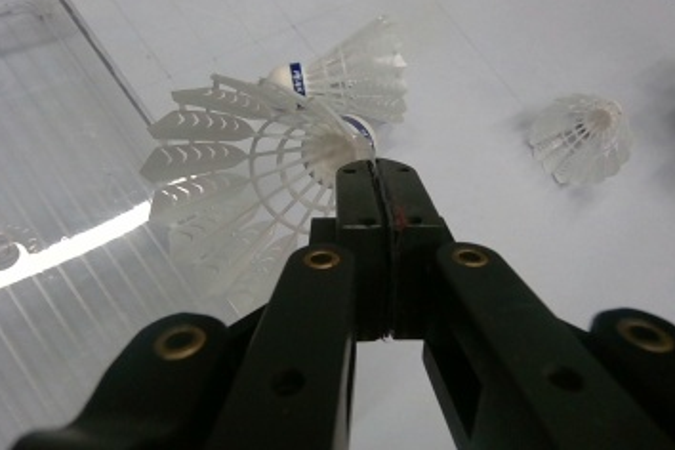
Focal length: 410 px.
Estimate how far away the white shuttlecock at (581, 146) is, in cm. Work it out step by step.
True size ≈ 6.3 cm
Edge pixels: (581, 96), (581, 184)
Size in the image = 184 - 96 = 88 px
Depth = focal length · true size / size in the image = 410 · 6.3 / 88 = 29.4 cm
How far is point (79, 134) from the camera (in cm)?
21.5
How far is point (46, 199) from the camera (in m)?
0.201
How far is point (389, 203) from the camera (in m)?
0.098
